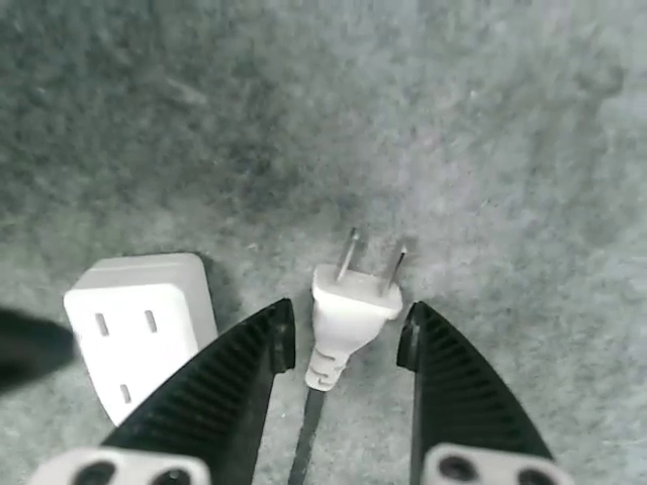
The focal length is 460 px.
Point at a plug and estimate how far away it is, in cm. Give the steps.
Location: (356, 302)
Edge pixels: (313, 308), (397, 314)
Size in pixels = √((397 - 313)² + (314 - 308)²) = 84 px
Actual size ≈ 2.4 cm
Depth = focal length · actual size / size in pixels = 460 · 2.4 / 84 = 13.1 cm
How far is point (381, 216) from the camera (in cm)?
13.0
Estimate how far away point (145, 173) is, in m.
0.122
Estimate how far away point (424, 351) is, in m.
0.107
